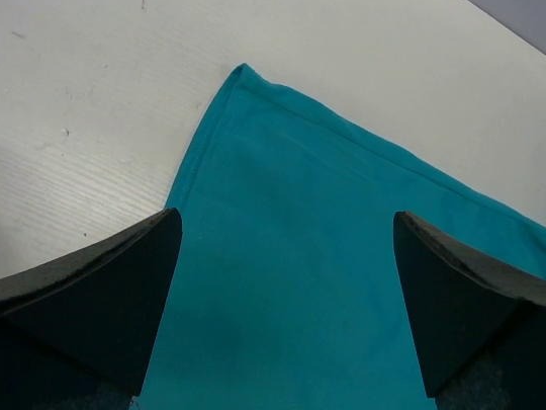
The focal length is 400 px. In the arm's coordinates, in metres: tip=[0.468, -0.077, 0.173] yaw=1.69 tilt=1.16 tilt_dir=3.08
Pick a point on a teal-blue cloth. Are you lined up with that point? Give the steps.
Teal-blue cloth: at (303, 259)
Where the gripper would land if lowered straight down: (216, 240)
Gap right in the image ~ 0.067 m
Gap up in the image ~ -0.012 m
Image right, in the arm's axes = (cos(yaw), sin(yaw)) = (cos(1.69), sin(1.69)) = (-0.119, 0.993)
Image up, in the arm's axes = (-sin(yaw), cos(yaw)) = (-0.993, -0.119)
Move = gap right * image right + gap up * image up = 0.067 * (-0.119, 0.993) + (-0.012) * (-0.993, -0.119) = (0.004, 0.068) m
New position = tip + move = (0.468, -0.077) + (0.004, 0.068) = (0.472, -0.009) m
Length of the move = sqrt(0.004**2 + 0.068**2) = 0.068 m
Lined up (within 0.02 m)? 0.068 >= 0.02, so no
